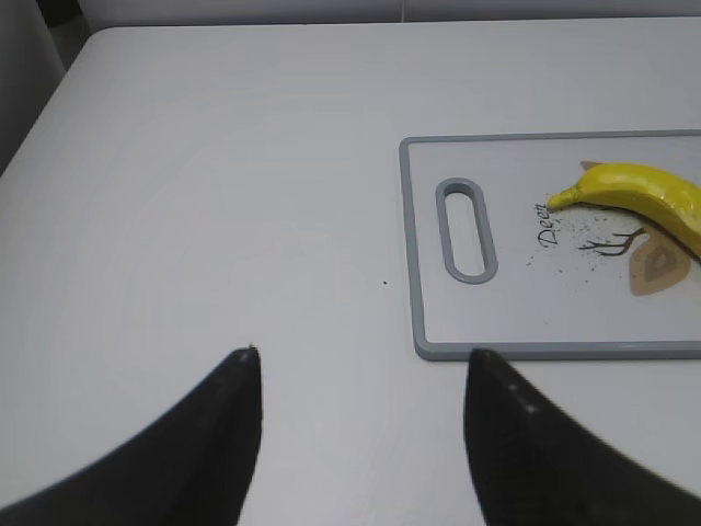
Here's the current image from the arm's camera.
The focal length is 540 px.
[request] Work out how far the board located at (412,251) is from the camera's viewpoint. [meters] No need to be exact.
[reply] ~0.43 m
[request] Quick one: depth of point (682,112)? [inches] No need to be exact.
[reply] ~21 in
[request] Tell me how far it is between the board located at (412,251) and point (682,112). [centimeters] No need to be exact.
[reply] ~32 cm
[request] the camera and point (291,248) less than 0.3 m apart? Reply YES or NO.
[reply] NO
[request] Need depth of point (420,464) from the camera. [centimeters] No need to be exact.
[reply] ~33 cm
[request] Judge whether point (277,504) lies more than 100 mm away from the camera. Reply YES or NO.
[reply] YES
